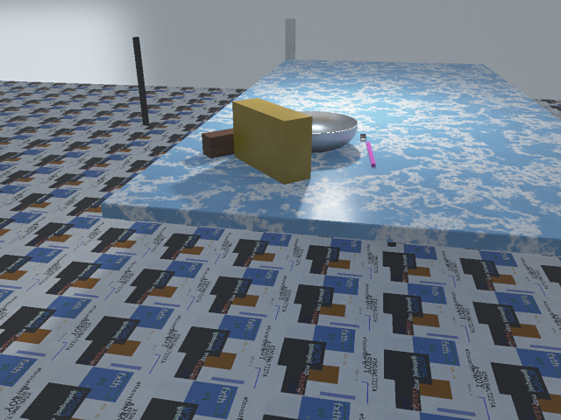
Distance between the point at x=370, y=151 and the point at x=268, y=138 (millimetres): 274 millimeters
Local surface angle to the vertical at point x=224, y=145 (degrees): 0°
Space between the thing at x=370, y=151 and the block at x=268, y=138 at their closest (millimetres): 148 millimeters
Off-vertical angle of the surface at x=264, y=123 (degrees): 0°
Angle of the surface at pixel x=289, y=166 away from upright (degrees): 0°
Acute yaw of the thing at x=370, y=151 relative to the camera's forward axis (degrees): 5°
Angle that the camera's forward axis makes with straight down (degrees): 65°
